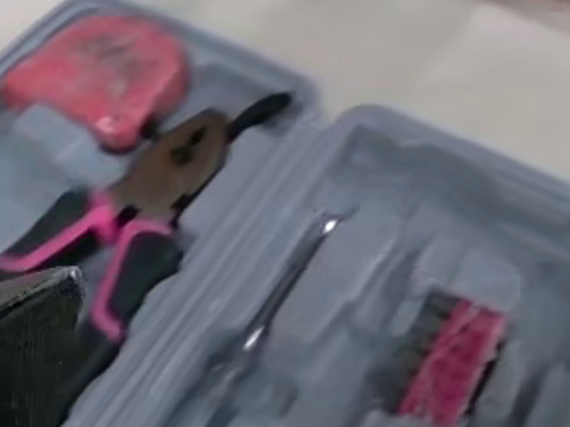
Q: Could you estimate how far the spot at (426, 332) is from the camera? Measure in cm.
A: 24.7 cm
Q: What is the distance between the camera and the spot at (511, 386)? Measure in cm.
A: 23.5 cm
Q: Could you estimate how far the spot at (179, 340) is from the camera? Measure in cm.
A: 23.4 cm
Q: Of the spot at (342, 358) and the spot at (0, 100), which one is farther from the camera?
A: the spot at (0, 100)
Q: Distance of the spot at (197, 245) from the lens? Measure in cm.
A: 25.9 cm
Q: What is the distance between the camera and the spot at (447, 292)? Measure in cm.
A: 25.4 cm
